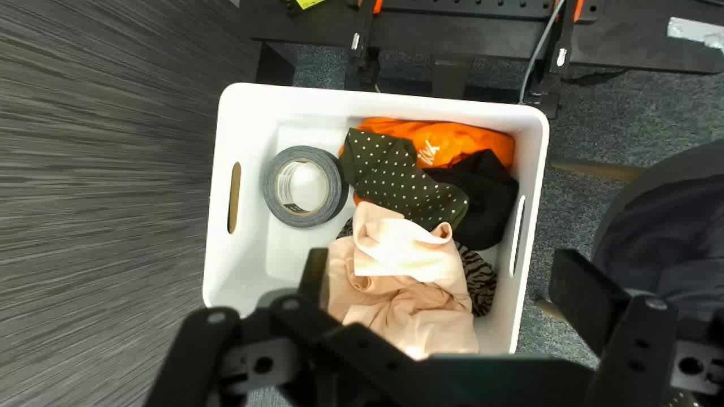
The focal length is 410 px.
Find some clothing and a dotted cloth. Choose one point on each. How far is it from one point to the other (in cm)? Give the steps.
Clothing: at (478, 174), depth ≈ 53.6 cm
Dotted cloth: at (383, 174), depth ≈ 56.3 cm
Offset across the image ≈ 12.2 cm
Depth offset = 56.3 − 53.6 = 2.7 cm
Distance = √(offset across the image² + depth offset²) = √(12.2² + 2.7²) = 12.5 cm
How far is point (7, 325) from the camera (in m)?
0.572
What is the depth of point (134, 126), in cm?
71.3
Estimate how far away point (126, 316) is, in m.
0.820
